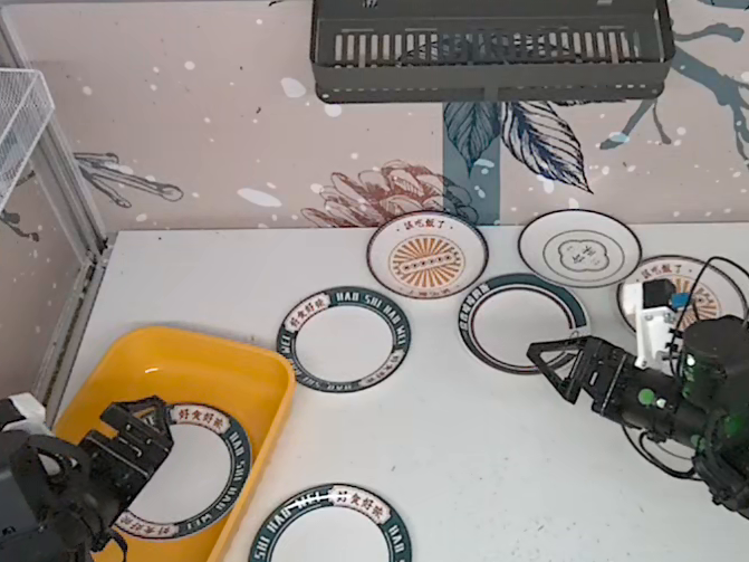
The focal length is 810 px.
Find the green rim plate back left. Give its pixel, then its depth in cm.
(337, 339), 110.3 cm
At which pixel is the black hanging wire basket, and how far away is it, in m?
(383, 43), 1.076 m
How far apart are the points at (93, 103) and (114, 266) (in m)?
0.243
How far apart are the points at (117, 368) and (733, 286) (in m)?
0.833
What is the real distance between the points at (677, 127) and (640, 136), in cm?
5.1
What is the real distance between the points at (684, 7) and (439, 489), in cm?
65.8
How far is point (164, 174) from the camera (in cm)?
119.4
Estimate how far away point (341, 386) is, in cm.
103.4
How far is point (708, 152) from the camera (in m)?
1.165
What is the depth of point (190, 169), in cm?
117.9
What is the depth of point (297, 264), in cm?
122.5
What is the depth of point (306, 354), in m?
1.078
